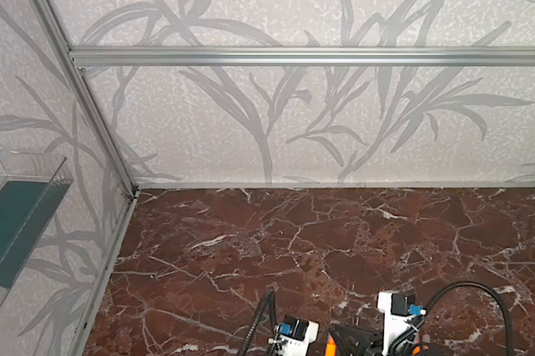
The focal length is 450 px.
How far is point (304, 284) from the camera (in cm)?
103.8
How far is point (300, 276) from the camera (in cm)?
105.3
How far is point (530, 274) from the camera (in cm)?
106.1
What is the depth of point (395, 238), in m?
1.13
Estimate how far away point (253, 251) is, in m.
1.10
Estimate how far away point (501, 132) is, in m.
1.16
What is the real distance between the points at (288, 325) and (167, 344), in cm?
42.0
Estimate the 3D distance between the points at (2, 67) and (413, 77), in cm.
81.7
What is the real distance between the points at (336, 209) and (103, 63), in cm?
64.0
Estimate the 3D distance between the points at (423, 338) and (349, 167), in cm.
51.4
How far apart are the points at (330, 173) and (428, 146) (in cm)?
27.7
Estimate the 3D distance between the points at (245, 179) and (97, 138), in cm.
38.4
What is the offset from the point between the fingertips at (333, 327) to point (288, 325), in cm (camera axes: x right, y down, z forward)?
-6.7, -2.0, -7.0
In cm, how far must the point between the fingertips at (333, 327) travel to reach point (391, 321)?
11.2
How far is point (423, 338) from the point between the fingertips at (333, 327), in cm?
30.4
